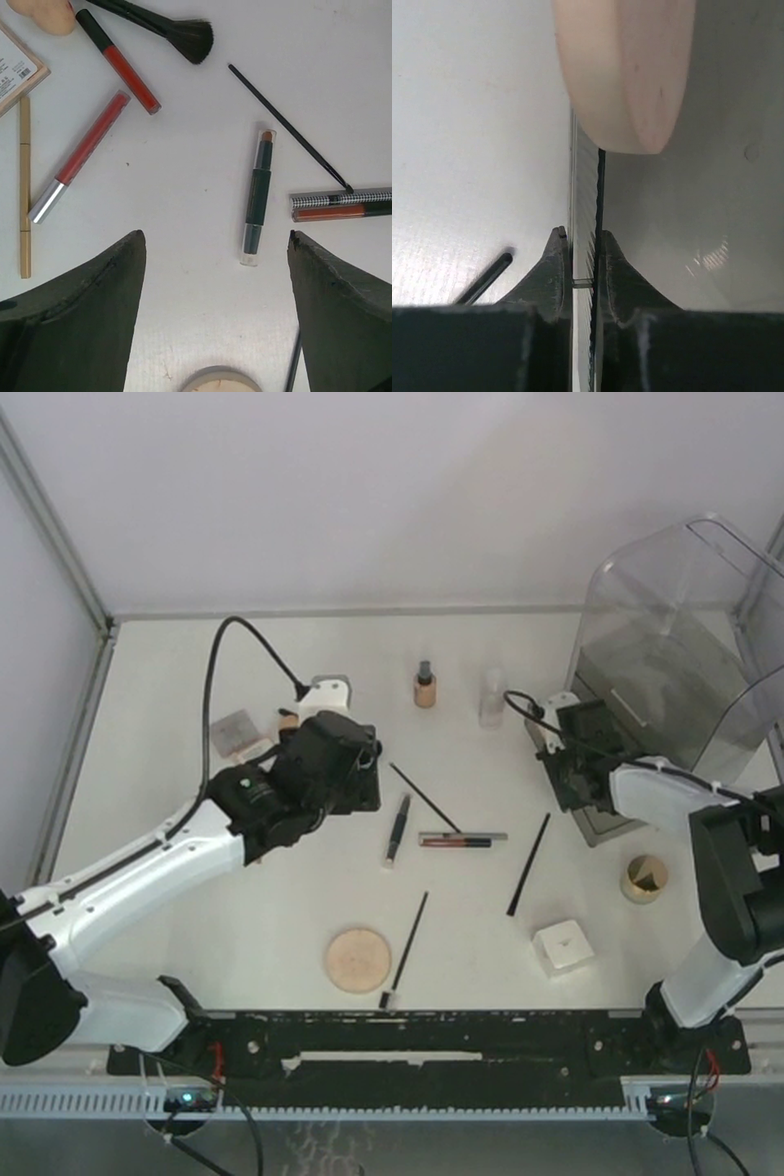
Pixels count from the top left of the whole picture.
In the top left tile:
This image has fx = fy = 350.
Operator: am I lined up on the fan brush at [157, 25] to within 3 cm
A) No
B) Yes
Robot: A
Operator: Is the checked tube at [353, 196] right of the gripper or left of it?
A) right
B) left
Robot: A
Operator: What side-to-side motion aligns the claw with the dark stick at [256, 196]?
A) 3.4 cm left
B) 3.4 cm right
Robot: B
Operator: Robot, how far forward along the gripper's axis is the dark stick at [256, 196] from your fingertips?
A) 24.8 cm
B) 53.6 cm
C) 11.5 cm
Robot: C
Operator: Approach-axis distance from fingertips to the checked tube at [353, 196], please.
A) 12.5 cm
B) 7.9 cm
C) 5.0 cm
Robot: A
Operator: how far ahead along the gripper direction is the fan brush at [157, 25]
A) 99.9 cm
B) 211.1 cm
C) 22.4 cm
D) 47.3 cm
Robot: C
